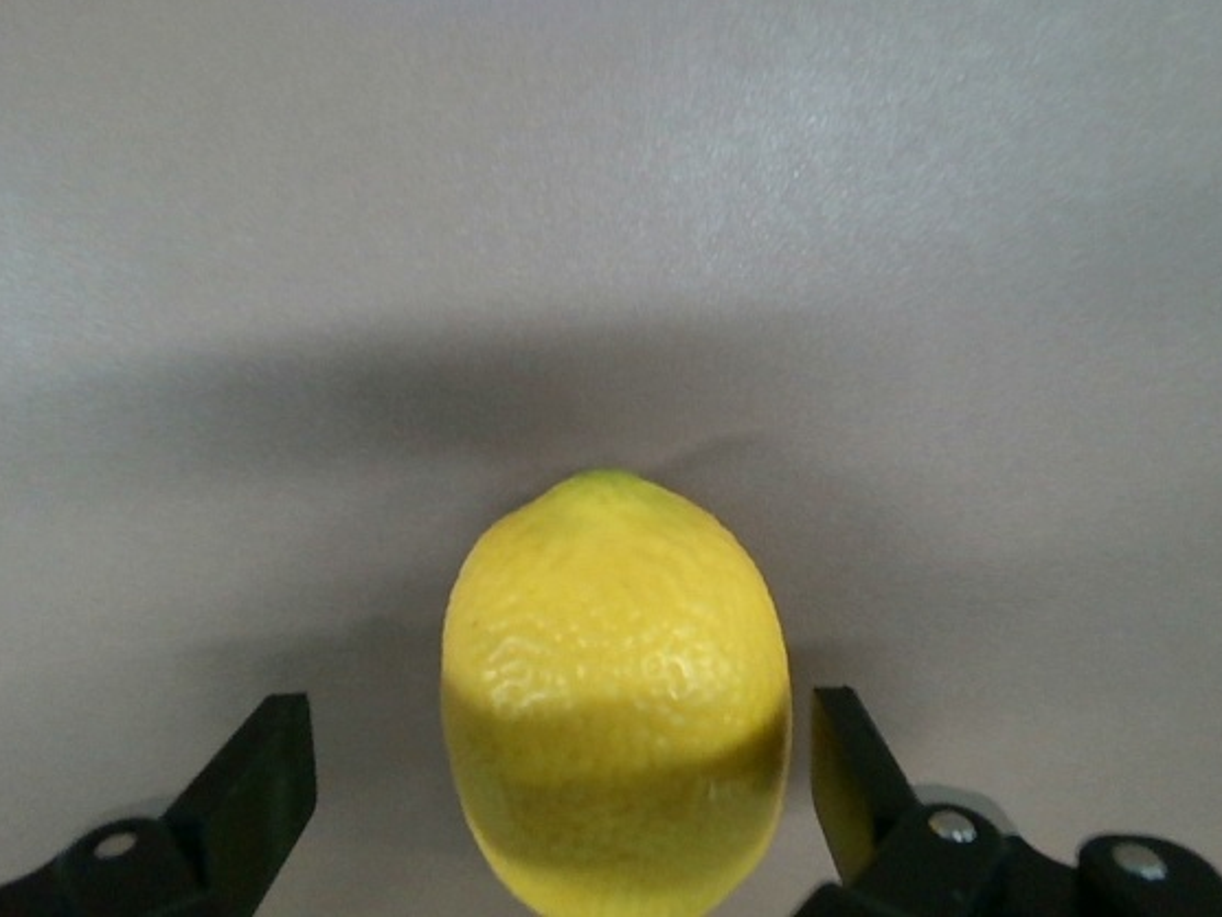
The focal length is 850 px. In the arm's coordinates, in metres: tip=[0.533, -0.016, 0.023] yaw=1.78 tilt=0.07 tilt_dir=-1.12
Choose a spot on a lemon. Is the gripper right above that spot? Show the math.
Lemon: at (615, 687)
Where the gripper would land: (563, 702)
Offset right in the picture ≈ 0.012 m
Offset up in the picture ≈ 0.017 m
Picture right, in the arm's axes = (cos(yaw), sin(yaw)) = (cos(1.78), sin(1.78)) = (-0.208, 0.978)
Picture up, in the arm's axes = (-sin(yaw), cos(yaw)) = (-0.978, -0.208)
Move = offset right * picture right + offset up * picture up = 0.012 * (-0.208, 0.978) + 0.017 * (-0.978, -0.208) = (-0.019, 0.008) m
Goal = tip + move = (0.533, -0.016) + (-0.019, 0.008) = (0.514, -0.008) m
Distance to move = sqrt((-0.019)^2 + 0.008^2) = 0.021 m
Lined up (within 0.02 m)? 0.021 >= 0.02, so no
